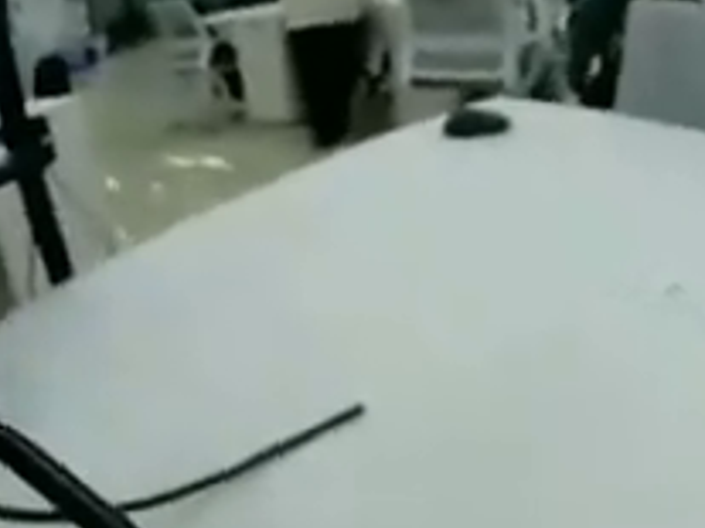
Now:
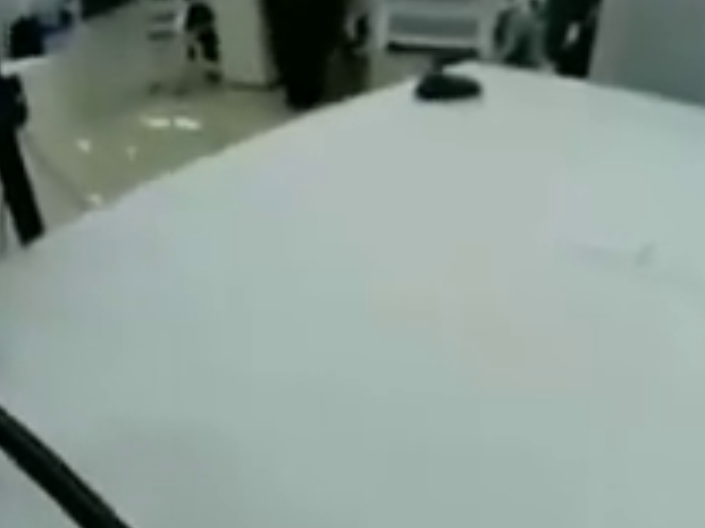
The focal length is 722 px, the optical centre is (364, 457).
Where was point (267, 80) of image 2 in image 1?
[293, 116]
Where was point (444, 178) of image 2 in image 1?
[471, 215]
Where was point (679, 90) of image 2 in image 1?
[703, 119]
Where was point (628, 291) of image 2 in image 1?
[658, 326]
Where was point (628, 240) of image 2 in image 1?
[656, 274]
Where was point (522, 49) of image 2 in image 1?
[546, 81]
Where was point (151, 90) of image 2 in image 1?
[177, 128]
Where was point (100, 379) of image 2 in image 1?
[129, 422]
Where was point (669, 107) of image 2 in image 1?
[693, 137]
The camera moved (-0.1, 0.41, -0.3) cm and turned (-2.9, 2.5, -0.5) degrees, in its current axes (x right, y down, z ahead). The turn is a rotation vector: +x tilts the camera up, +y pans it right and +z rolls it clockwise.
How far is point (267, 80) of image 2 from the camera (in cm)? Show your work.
In image 1: (293, 116)
Lens distortion: too large to triangulate
Estimated depth ≈ 377.4 cm
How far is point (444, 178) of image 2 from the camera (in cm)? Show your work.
In image 1: (471, 215)
Lens distortion: too large to triangulate
Estimated depth ≈ 70.0 cm
